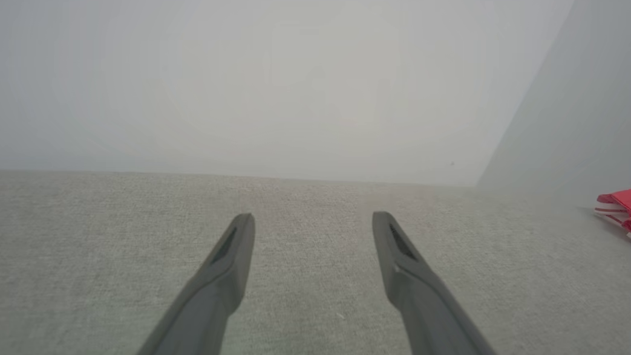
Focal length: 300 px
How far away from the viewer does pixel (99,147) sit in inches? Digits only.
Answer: 15.6
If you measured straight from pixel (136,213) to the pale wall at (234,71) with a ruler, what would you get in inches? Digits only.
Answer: 10.0
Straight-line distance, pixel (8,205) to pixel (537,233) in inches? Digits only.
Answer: 16.9
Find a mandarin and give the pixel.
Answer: not in frame
